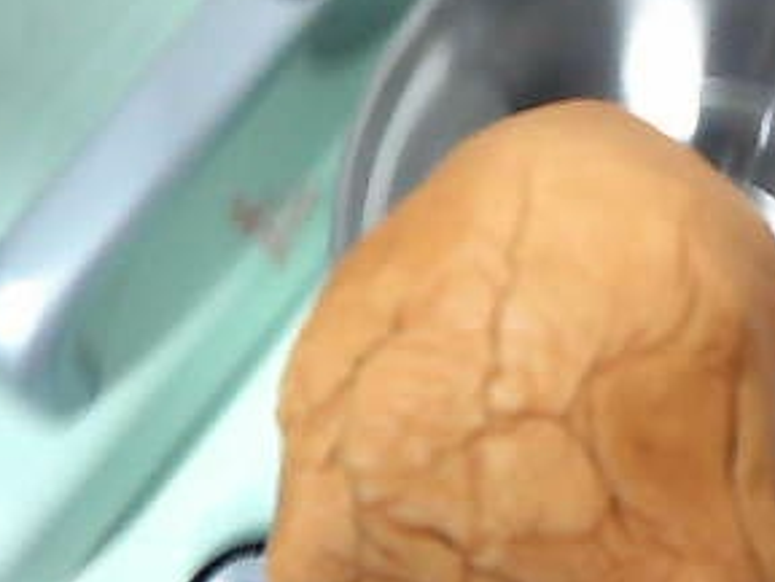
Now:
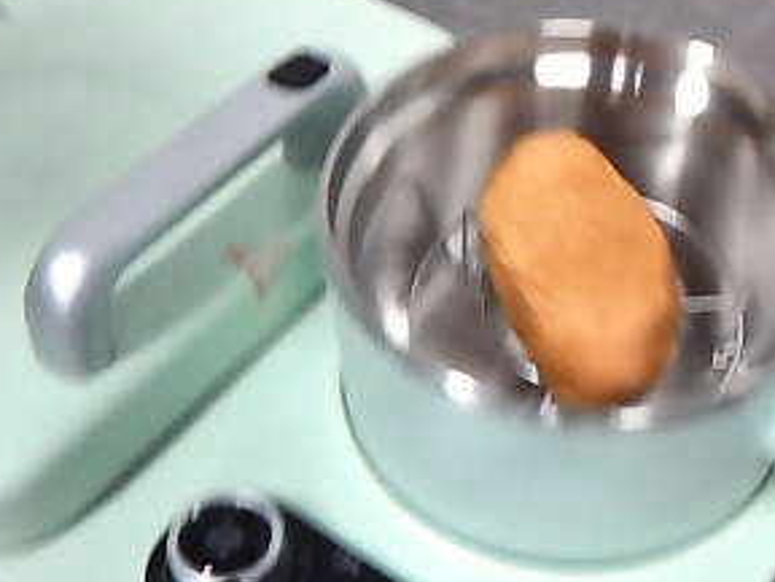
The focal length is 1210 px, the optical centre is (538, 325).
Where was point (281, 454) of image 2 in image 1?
hidden
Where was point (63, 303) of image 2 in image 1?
[13, 357]
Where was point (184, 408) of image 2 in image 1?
[199, 413]
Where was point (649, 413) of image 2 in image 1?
out of view
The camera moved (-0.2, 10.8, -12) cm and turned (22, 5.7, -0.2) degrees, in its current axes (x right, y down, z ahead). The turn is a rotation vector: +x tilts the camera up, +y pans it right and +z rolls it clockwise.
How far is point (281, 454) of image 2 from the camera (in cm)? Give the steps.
In image 1: hidden, so can't triangulate
Depth by eye ≈ 38.8 cm
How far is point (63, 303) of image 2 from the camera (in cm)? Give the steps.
In image 1: (13, 357)
Lens distortion: small
Without the rotation = (13, 357) rotated by (-22, -5.7, 0.2) degrees = (-197, 865)
Shift in y = 865 - 303 = 562 px
Pixels from centre = 865 - 325 = 540 px
Depth = (focal length · move down - pixels from centre · move ahead) / shift = (1210 · 10.8 - 540 · (-12)) / 562 = (13068 - (-6480)) / 562 = 19548 / 562 = 34.8 cm
